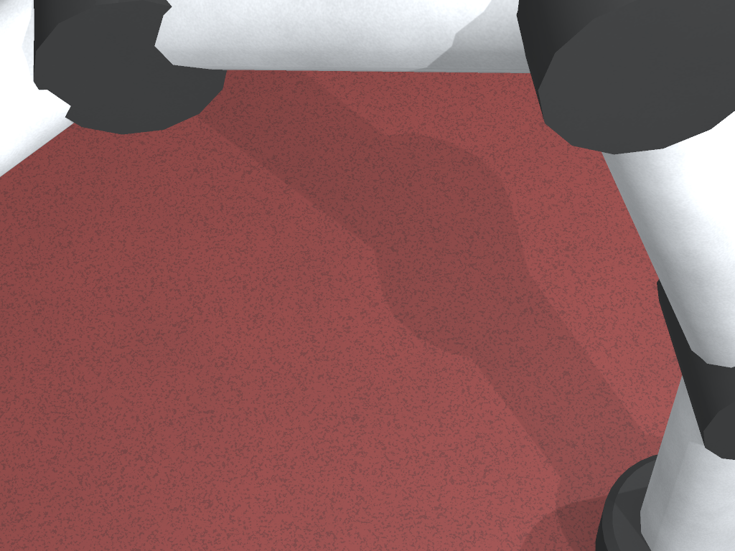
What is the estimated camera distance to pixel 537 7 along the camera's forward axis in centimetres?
37.8

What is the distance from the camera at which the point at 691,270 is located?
475 millimetres

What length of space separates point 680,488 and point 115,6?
0.307 meters

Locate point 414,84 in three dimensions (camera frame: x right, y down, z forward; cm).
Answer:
(2.6, -10.7, 87.3)

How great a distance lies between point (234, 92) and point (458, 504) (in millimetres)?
280

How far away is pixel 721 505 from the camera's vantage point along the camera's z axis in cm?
61.4

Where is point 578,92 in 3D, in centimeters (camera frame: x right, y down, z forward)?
(5.1, -4.4, 38.0)

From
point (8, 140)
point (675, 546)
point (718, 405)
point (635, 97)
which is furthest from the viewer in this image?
point (675, 546)

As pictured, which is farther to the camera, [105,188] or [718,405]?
[105,188]

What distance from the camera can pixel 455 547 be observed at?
71.2 centimetres

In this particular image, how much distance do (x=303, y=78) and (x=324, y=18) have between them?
0.456 meters

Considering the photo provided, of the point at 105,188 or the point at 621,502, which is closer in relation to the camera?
the point at 621,502

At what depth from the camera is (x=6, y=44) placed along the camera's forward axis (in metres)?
0.465

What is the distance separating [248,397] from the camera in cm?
75.8

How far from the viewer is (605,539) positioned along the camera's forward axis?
0.679 meters

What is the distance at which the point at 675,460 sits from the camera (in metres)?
0.612

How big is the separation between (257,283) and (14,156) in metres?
0.322

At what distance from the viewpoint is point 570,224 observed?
2.679 feet

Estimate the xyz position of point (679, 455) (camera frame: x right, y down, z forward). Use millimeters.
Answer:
(121, 70, 605)

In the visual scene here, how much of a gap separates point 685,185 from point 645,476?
0.285 m

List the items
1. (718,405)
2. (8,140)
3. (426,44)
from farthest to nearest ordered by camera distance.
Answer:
(718,405)
(8,140)
(426,44)

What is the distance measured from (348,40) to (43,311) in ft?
1.330

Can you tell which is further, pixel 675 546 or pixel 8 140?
pixel 675 546
